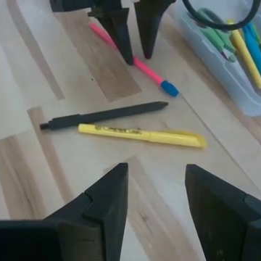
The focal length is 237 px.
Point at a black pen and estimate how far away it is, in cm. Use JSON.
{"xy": [102, 115], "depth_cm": 25.9}
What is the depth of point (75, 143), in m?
0.243
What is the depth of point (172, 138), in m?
0.252
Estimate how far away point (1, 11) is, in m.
0.346
